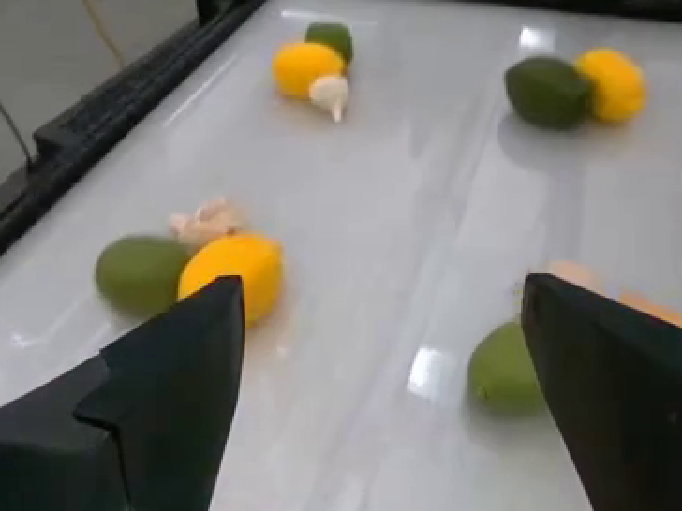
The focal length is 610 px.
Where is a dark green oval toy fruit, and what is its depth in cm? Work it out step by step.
Pixel: (143, 259)
Edges: (96, 264), (177, 280)
Apparent size = √((177 - 96)² + (280 - 264)²) = 83 px
Actual size ≈ 4.9 cm
Distance = focal length · actual size / apparent size = 610 · 4.9 / 83 = 36.0 cm
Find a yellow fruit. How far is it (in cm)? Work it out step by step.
Pixel: (242, 255)
Edges: (193, 258), (279, 289)
Apparent size = √((279 - 193)² + (289 - 258)²) = 91 px
Actual size ≈ 5.4 cm
Distance = focal length · actual size / apparent size = 610 · 5.4 / 91 = 36.2 cm
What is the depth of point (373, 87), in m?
0.56
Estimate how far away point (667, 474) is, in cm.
6.8
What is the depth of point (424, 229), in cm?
42.2
